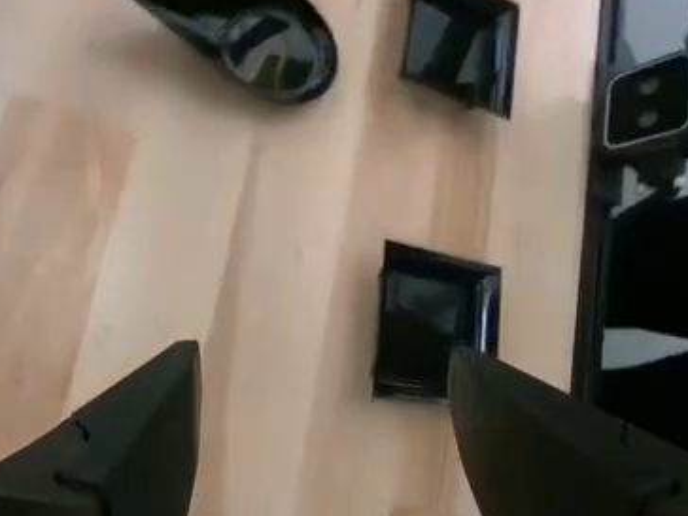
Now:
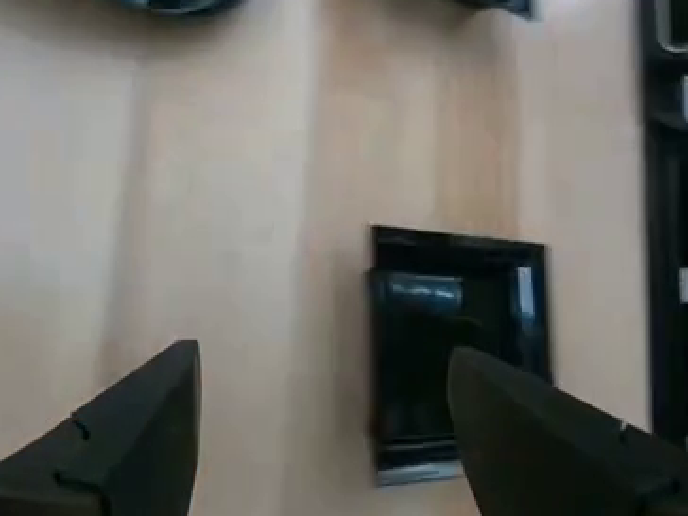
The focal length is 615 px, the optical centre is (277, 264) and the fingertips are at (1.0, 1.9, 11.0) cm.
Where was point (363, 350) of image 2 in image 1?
[372, 321]
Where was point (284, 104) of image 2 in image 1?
[340, 159]
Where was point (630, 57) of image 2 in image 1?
[581, 147]
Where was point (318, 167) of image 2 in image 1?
[356, 201]
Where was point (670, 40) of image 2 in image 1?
[607, 139]
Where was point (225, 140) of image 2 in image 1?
[301, 180]
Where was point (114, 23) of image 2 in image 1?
[244, 101]
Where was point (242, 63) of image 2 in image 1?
[317, 131]
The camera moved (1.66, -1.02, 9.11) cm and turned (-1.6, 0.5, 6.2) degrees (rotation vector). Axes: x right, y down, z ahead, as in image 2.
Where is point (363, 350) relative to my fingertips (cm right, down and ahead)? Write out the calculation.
Match in image 1: (372, 321)
Lens distortion: small
Without the rotation = (372, 321) rotated by (1.6, -0.5, -6.2) degrees = (371, 293)
Disparity in y = 293 - 350 = -57 px
Pixels from centre = 293 - 264 = 29 px
Depth = (focal length * move down - pixels from centre * move ahead) / disparity = (615 * (-1.02) - 29 * 9.11) / (-57) = (-627.3 - 264.19) / (-57) = -891.49 / (-57) = 15.6 cm
Right of the camera = (x - centre x) * depth / focal length = (363 - 277) * 15.6 / 615 = 2.2 cm
Down from the camera = (y - centre y) * depth / focal length = (350 - 264) * 15.6 / 615 = 2.2 cm
Offset = (right, down, depth) - fingertips = (2.2, 2.2, 15.6) - (1.0, 1.9, 11.0) = (1.2, 0.3, 4.6) cm
Between the fingers? no
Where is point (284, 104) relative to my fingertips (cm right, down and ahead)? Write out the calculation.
Match in image 1: (340, 159)
Lens distortion: small
Without the rotation = (340, 159) rotated by (1.6, -0.5, -6.2) degrees = (322, 135)
Disparity in x = 322 - 284 = 38 px
Pixels from centre = 322 - 277 = 45 px
Depth = (focal length * move right - pixels from centre * move ahead) / disparity = (615 * 1.66 - 45 * 9.11) / 38 = (1020.9 - 409.95) / 38 = 610.95 / 38 = 16.1 cm
Right of the camera = (x - centre x) * depth / focal length = (284 - 277) * 16.1 / 615 = 0.2 cm
Down from the camera = (y - centre y) * depth / focal length = (104 - 264) * 16.1 / 615 = -4.2 cm
Offset = (right, down, depth) - fingertips = (0.2, -4.2, 16.1) - (1.0, 1.9, 11.0) = (-0.8, -6.1, 5.1) cm
Between the fingers? no
